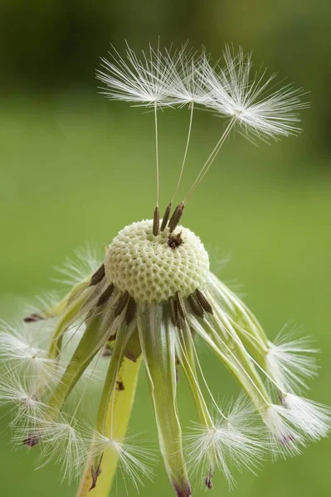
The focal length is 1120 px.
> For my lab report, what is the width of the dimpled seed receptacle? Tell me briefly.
Roughly 1.1 cm.
